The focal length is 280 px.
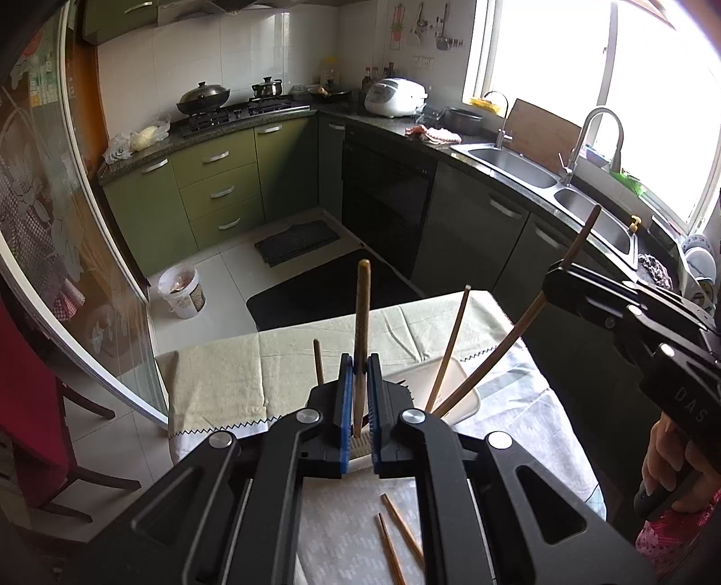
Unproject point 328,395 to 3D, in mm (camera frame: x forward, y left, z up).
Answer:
(96, 11, -37)

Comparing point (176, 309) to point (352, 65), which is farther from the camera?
point (352, 65)

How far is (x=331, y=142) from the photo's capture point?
1394mm

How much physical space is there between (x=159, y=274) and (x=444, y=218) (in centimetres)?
164.2

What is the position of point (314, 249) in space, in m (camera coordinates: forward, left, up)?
(1.686, 0.271, 0.281)

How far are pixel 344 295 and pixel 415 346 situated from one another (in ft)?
3.329

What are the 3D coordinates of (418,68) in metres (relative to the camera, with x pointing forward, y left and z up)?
(1.230, -0.363, 1.368)

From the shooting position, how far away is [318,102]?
1449mm

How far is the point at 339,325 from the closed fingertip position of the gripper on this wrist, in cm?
32.7

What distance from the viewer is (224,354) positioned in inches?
15.84

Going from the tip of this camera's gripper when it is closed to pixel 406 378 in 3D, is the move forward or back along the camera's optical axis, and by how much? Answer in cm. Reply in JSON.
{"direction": "forward", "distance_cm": 10.5}

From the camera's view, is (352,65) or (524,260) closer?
(524,260)

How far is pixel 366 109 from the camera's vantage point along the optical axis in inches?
52.18

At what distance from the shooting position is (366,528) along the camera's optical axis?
0.816 feet

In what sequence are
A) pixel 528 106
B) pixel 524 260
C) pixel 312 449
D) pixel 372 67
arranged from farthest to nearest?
1. pixel 372 67
2. pixel 528 106
3. pixel 524 260
4. pixel 312 449

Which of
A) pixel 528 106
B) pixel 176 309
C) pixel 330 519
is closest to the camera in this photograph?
pixel 330 519

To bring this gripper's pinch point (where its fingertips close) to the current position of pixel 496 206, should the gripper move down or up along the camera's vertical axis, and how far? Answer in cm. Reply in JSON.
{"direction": "up", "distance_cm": 32.6}

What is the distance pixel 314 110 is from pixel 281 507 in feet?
5.587

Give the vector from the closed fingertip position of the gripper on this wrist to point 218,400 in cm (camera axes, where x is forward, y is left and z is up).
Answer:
(21.9, 20.5, -12.1)

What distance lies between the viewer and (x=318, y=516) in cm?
25.7

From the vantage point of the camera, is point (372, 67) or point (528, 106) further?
point (372, 67)

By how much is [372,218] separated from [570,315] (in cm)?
106.4

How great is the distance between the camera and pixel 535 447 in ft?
1.026

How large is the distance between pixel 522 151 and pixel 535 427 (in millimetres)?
1218

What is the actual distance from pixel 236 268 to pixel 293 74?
4.840ft

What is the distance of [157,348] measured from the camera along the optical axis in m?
1.123

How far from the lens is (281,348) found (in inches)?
16.51
